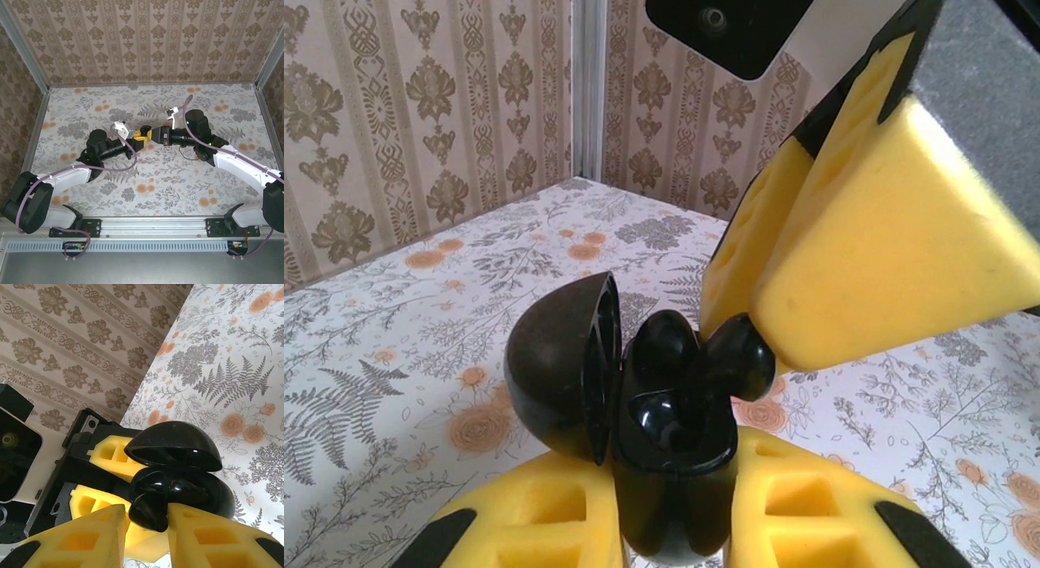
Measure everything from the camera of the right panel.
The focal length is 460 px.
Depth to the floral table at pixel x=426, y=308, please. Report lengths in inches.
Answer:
around 17.7 inches
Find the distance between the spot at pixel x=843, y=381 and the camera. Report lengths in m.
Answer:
around 0.424 metres
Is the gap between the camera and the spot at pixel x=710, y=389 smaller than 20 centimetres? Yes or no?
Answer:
yes
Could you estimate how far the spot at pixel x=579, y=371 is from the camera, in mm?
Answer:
around 68 millimetres
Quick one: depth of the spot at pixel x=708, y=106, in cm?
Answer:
around 71.0 centimetres
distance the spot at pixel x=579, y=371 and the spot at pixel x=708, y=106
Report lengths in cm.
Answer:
around 70.8 centimetres
